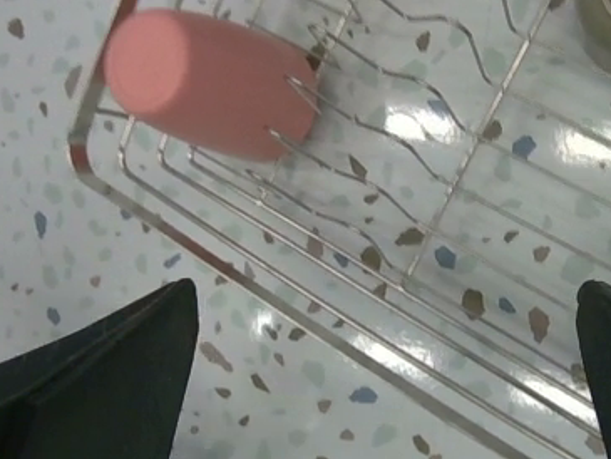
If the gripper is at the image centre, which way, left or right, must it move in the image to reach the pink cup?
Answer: left
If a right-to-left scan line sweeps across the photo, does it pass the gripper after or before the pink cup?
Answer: before
